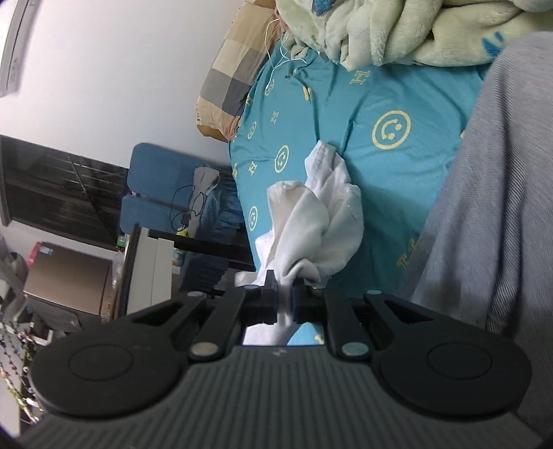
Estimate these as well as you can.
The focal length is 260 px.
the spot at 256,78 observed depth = 1048 mm
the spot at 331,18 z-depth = 331 mm
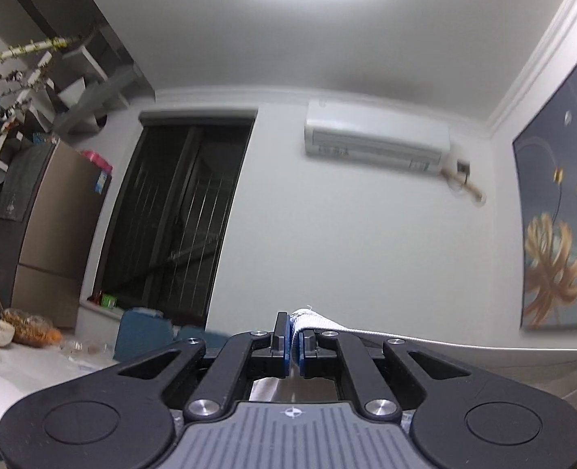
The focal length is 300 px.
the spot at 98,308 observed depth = 1605 mm
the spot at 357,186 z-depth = 1644 mm
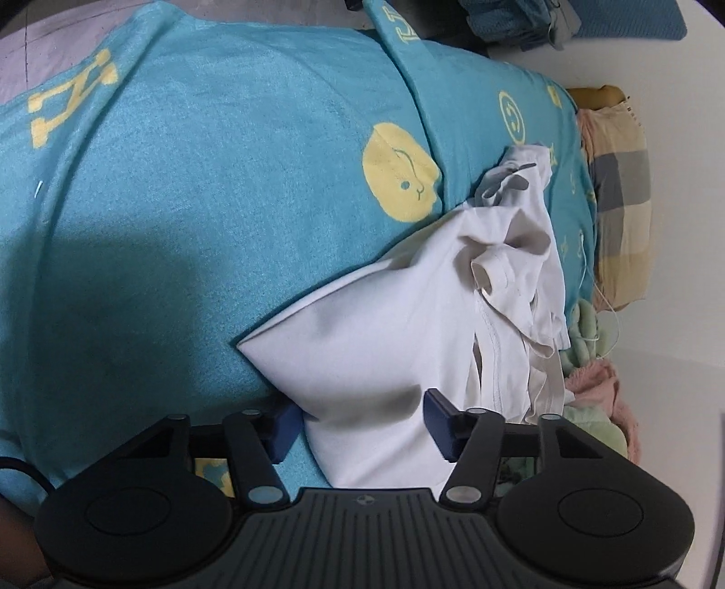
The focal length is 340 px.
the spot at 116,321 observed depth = 100 mm
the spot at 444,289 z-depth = 200 mm
